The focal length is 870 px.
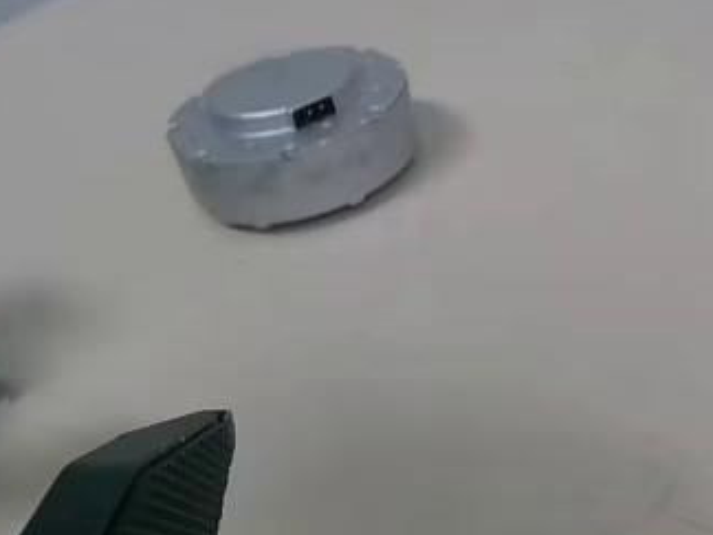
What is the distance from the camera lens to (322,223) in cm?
32.2

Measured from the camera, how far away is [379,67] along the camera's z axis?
33.1 cm

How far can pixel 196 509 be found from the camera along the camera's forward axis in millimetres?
90

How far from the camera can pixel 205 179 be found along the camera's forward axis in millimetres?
319

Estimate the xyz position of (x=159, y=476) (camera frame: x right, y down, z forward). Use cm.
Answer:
(-1.8, 1.9, 7.9)

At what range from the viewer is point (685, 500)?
179mm

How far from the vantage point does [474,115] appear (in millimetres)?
352

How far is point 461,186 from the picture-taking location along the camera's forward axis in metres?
0.314

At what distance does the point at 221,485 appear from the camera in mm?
100

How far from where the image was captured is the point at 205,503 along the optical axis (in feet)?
0.307

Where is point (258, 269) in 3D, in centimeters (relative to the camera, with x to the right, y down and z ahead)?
(-3.4, 0.1, 30.9)

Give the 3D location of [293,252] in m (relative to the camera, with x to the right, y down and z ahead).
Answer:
(-0.022, -0.005, 0.312)
